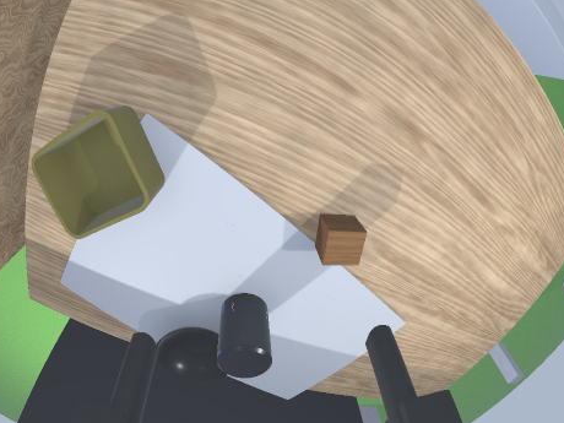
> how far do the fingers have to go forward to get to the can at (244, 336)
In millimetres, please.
154 millimetres forward.
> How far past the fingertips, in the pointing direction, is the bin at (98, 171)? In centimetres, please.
24.8 centimetres along the approach axis.
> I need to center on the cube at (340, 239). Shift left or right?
From what I can see, right.
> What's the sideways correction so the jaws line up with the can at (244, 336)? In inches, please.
About 0.6 inches left, I think.
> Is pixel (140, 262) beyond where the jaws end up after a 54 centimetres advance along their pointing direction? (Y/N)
N
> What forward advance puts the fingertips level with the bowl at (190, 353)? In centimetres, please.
23.1 centimetres.
